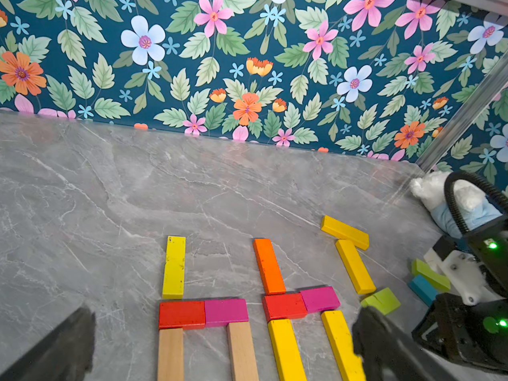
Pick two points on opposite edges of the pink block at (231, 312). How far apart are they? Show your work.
True size ~ 5.8 cm
Edges: (205, 314), (247, 311)
Apparent size = sqrt((247 - 205)**2 + (314 - 311)**2) = 42 px
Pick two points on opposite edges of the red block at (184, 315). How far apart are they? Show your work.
True size ~ 5.9 cm
Edges: (159, 315), (204, 315)
Apparent size = 204 - 159 = 45 px
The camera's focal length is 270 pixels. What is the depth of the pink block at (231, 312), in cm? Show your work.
Depth = focal length * true size / apparent size = 270 * 5.8 / 42 = 37.3 cm
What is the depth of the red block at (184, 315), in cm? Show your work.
Depth = focal length * true size / apparent size = 270 * 5.9 / 45 = 35.4 cm
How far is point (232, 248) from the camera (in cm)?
45.9
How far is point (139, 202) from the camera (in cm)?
48.2
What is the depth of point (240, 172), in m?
0.606
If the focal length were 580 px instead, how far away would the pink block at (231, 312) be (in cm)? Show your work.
Depth = focal length * true size / apparent size = 580 * 5.8 / 42 = 80.1 cm
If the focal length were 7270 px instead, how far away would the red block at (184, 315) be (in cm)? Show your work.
Depth = focal length * true size / apparent size = 7270 * 5.9 / 45 = 953.2 cm
